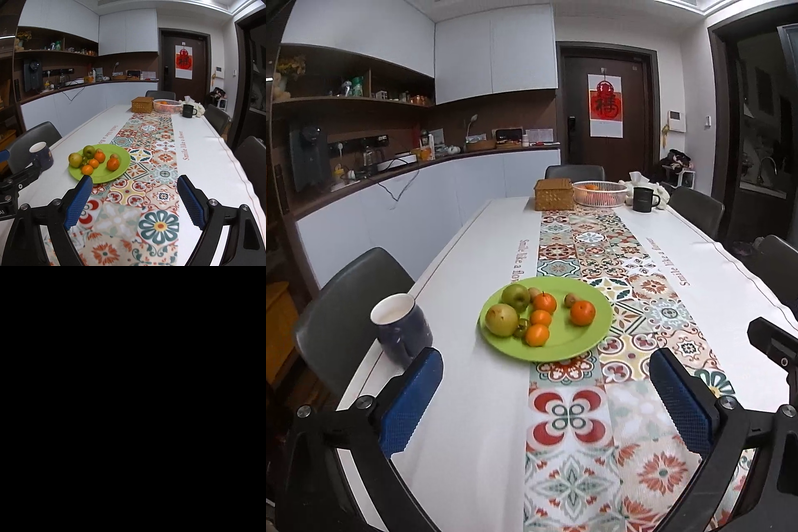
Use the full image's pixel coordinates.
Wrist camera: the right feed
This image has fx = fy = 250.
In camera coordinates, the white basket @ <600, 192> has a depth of 98.8cm.
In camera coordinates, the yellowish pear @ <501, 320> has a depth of 36.1cm.
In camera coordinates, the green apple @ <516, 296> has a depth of 42.5cm.
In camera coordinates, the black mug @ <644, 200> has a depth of 94.1cm.
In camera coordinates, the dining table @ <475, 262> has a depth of 65.3cm.
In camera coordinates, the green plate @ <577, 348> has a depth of 34.1cm.
